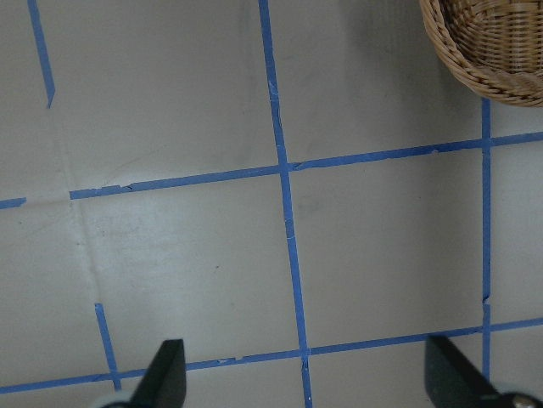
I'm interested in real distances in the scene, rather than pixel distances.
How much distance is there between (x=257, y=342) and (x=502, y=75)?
419 millimetres

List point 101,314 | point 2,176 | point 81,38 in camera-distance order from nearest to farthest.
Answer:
point 81,38
point 2,176
point 101,314

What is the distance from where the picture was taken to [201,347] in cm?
50.2

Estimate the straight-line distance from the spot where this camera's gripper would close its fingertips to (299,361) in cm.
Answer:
38.0

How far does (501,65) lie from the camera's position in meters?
0.425

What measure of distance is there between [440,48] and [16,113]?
44.6 centimetres

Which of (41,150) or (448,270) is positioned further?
(448,270)

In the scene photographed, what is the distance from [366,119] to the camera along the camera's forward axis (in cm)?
44.6

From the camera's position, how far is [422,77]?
438mm

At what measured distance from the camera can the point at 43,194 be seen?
1.493 ft

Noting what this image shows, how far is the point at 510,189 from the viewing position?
469 millimetres

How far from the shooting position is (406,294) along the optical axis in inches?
19.46

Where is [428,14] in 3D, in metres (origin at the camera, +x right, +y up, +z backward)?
(0.140, 0.171, -0.356)

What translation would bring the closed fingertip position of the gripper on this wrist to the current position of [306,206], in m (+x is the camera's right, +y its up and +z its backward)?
(0.028, 0.054, -0.306)

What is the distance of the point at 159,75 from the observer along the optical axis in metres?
0.429

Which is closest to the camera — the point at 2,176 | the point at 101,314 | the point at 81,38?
the point at 81,38

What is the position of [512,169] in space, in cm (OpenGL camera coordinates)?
(28.1, 4.0, -46.3)

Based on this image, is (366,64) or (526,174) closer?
(366,64)

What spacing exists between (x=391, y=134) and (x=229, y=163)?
0.188 metres

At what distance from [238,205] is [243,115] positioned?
0.103m

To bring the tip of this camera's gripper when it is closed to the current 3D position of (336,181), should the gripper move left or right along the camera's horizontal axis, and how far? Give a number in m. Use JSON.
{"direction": "right", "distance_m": 0.062}

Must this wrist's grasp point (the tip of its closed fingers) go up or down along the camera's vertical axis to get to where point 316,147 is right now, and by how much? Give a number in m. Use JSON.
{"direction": "up", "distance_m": 0.122}

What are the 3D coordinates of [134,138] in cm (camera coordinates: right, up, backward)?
(-15.6, 7.4, -44.3)

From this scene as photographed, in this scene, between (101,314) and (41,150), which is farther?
(101,314)

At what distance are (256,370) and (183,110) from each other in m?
0.337

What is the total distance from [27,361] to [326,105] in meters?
0.489

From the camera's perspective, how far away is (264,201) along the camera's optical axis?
463 mm
